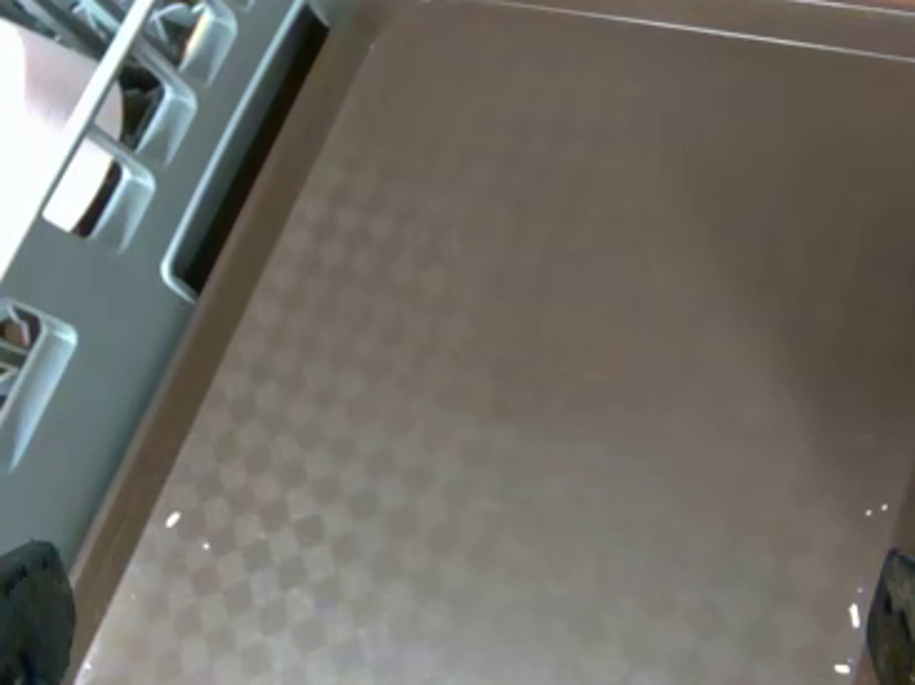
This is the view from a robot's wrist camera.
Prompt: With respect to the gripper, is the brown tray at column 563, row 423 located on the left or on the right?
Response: right

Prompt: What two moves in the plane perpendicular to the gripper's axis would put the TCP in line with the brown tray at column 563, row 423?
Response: right by 1.5 in / down by 3.6 in

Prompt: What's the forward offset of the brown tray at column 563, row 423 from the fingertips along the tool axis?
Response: about 7.6 in

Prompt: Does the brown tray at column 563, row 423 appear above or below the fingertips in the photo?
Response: above

